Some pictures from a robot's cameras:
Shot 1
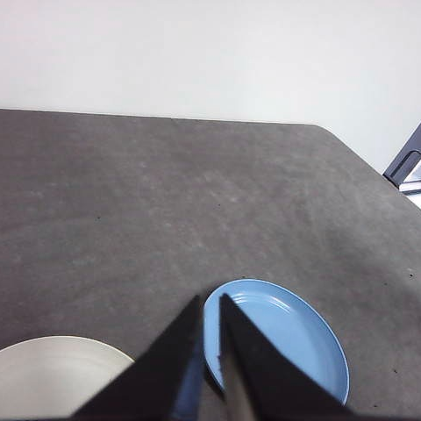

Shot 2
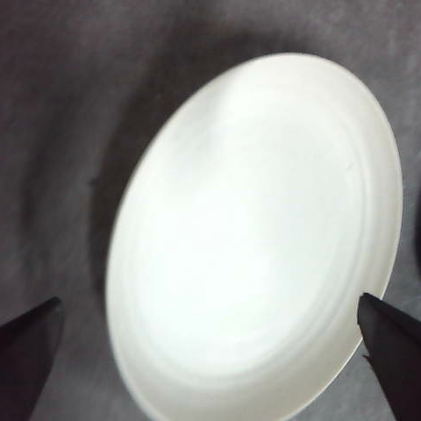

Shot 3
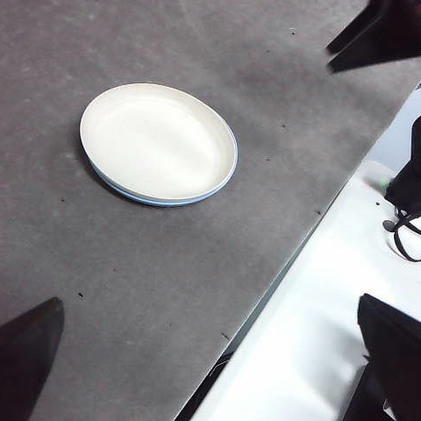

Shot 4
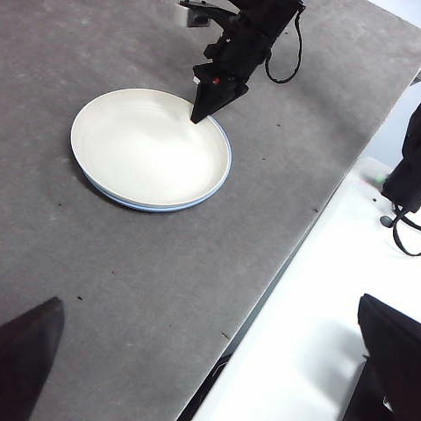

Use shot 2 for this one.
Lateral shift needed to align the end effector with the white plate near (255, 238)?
Right: 24 millimeters.
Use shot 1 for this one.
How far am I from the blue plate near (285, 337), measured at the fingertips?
Around 445 millimeters.
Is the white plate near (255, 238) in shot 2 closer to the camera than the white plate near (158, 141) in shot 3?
Yes.
